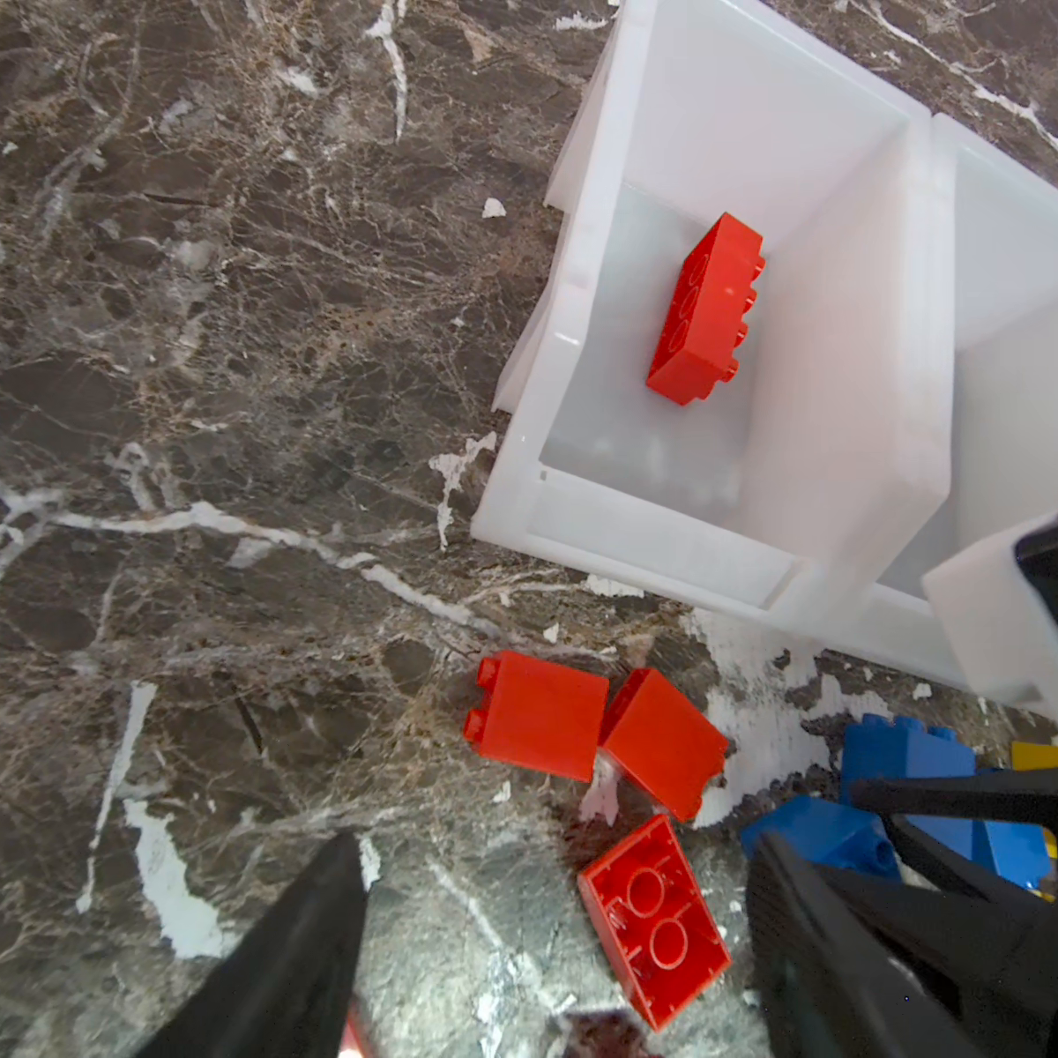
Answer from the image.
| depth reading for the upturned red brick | 187 mm. |
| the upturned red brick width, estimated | 35 mm. |
